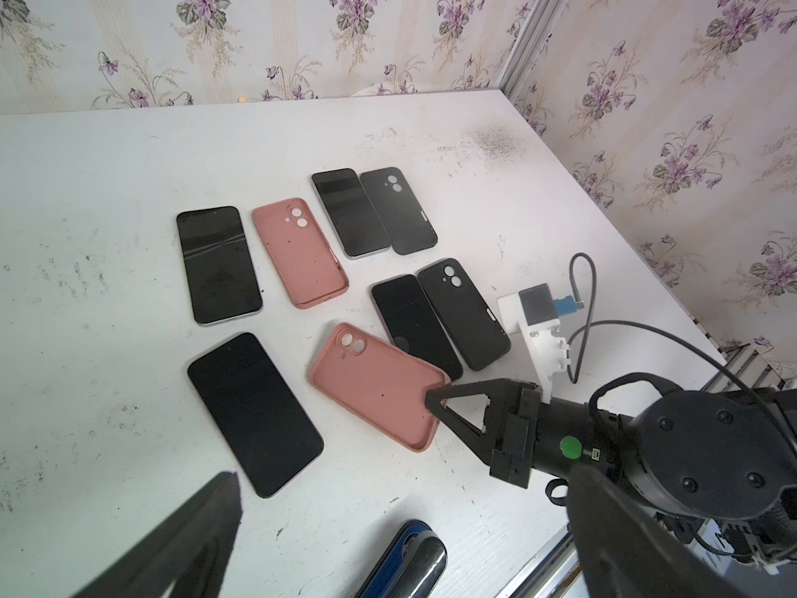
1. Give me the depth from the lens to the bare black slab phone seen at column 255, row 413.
337 millimetres
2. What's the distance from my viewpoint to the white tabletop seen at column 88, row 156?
424 millimetres
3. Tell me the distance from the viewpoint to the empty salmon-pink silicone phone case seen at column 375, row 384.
375 millimetres
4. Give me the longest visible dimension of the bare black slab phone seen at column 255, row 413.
146 millimetres
